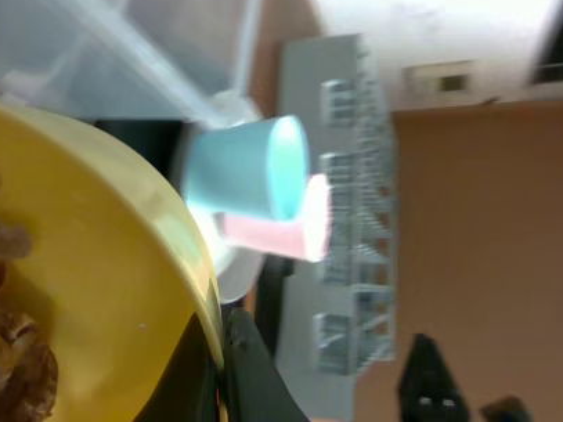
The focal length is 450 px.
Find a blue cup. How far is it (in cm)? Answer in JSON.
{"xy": [246, 165], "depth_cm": 29.8}
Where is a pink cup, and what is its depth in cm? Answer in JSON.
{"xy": [293, 240], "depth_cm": 37.3}
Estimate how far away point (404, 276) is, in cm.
96.2
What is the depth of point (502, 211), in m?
0.934
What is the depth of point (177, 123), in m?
0.349
